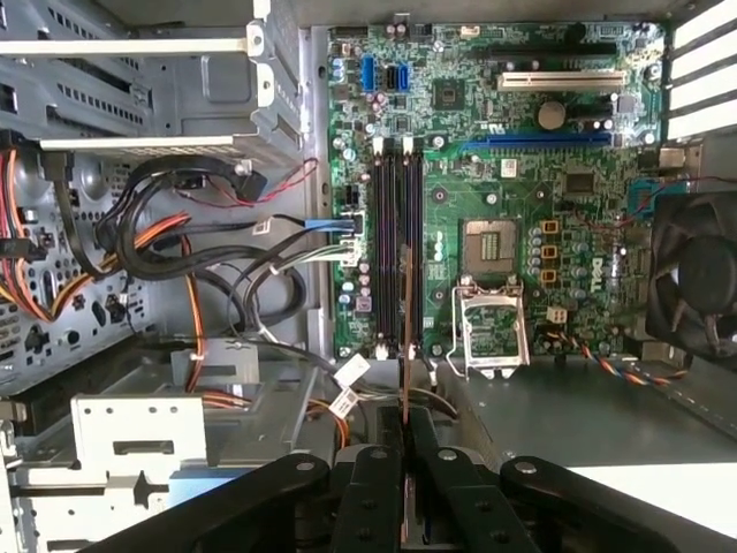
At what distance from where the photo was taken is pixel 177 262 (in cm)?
27.8

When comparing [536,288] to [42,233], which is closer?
[42,233]

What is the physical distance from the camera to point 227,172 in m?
0.268

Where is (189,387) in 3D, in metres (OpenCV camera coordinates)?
(-0.121, 0.072, 0.306)

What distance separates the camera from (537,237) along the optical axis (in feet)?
1.099

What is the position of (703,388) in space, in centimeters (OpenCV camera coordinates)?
(20.6, 6.6, 27.7)

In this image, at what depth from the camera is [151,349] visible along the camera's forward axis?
0.314 m

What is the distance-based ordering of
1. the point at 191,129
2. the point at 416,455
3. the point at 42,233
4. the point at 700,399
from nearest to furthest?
the point at 416,455 → the point at 42,233 → the point at 700,399 → the point at 191,129

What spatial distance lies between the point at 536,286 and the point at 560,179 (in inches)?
3.21

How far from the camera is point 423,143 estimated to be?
0.314 meters

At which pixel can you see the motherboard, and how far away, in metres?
[507,172], 0.334 metres

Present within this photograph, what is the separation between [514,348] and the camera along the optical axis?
1.167 ft

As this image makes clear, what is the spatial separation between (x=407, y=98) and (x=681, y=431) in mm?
270

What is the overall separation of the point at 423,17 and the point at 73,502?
350mm

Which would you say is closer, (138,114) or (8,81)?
(8,81)

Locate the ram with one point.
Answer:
[403, 392]

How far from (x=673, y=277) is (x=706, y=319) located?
0.038 meters

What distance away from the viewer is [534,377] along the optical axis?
0.335m

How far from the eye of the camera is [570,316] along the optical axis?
35.3 centimetres
